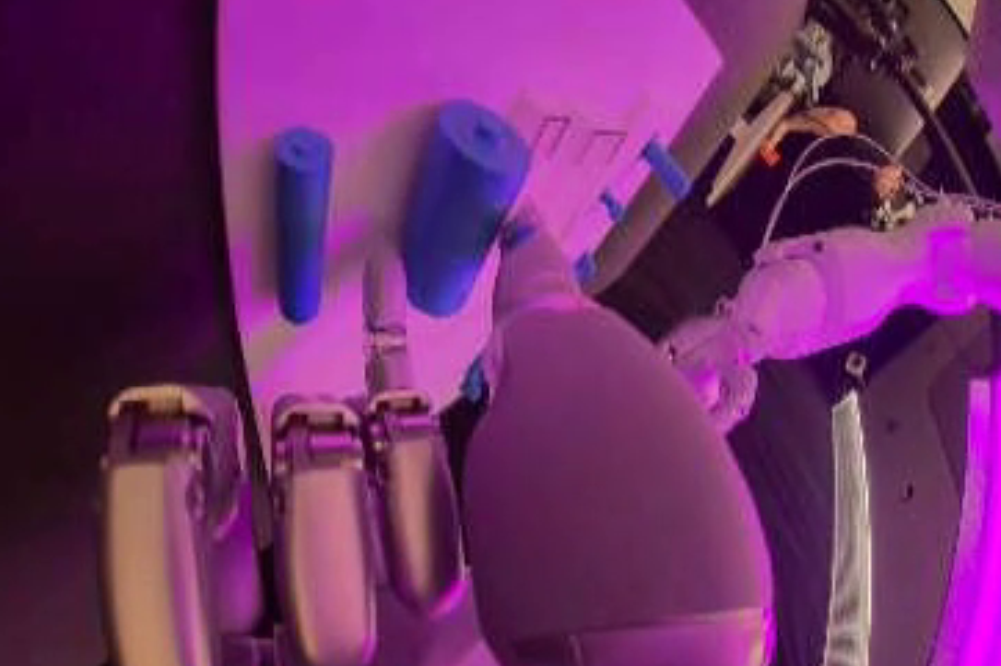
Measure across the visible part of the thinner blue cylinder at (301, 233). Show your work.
True span ≈ 4.8 cm
Edge pixels: (301, 128), (301, 321)
Apparent span = 321 − 128 = 193 px
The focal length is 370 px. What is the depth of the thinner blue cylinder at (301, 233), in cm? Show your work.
Distance = focal length × true span / apparent span = 370 × 4.8 / 193 = 9.2 cm
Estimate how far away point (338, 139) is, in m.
0.095
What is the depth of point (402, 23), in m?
0.081
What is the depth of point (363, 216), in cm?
12.4
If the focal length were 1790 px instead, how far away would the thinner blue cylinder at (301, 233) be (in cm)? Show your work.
Distance = focal length × true span / apparent span = 1790 × 4.8 / 193 = 44.5 cm
